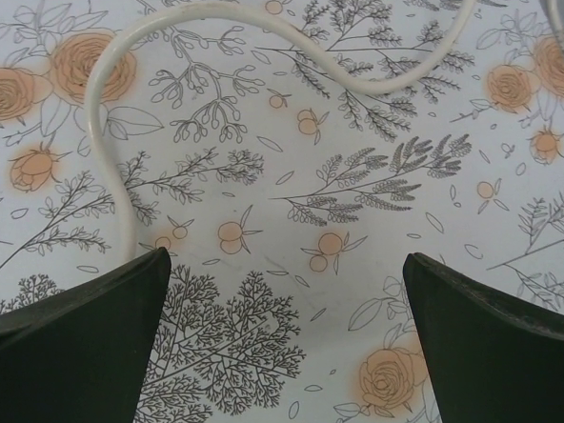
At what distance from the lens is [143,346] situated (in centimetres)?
12.5

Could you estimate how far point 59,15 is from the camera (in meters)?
0.19

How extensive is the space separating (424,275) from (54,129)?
0.565 ft

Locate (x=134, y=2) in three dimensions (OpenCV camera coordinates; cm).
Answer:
(-7.5, -10.7, 19.2)

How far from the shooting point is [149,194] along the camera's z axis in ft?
0.57

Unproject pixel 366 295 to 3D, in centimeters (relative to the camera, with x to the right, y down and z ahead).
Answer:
(4.0, 4.0, 17.7)

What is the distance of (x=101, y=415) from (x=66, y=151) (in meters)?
0.12

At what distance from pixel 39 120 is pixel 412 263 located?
17.6 cm

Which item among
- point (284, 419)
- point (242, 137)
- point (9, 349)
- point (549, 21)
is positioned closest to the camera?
point (9, 349)

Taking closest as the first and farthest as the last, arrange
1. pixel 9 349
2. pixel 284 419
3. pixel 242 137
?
pixel 9 349 < pixel 284 419 < pixel 242 137

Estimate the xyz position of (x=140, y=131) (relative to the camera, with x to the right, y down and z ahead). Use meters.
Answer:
(-0.067, -0.038, 0.179)

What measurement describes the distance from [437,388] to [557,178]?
0.509 feet

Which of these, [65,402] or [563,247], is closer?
[65,402]

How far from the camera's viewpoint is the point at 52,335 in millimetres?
78

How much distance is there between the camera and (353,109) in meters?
0.20

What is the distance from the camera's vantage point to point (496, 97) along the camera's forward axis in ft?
0.68

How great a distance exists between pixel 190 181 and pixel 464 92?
0.16 m

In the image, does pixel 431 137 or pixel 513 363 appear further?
pixel 431 137

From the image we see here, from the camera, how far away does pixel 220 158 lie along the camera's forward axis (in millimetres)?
181

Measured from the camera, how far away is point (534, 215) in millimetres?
196

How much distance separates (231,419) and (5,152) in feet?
0.51

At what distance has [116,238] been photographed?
16.9 centimetres
